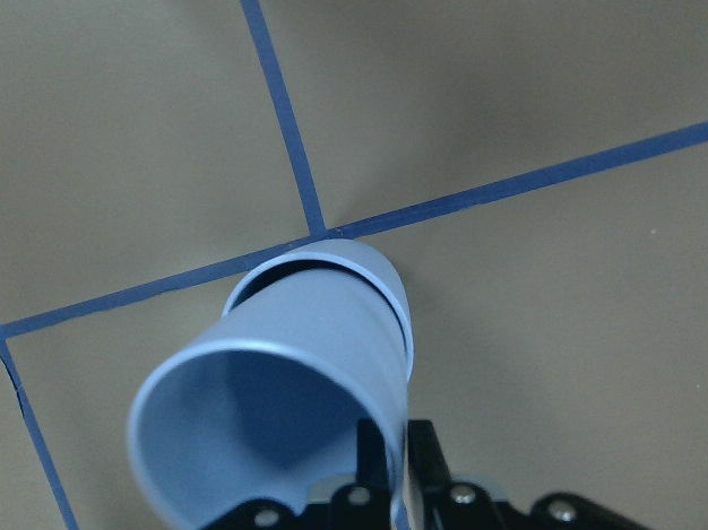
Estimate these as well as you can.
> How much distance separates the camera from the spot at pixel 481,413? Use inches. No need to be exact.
approximately 12 in
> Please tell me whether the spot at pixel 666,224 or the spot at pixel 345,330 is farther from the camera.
the spot at pixel 666,224
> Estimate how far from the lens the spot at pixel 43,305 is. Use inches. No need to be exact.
approximately 14 in
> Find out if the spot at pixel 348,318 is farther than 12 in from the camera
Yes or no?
no
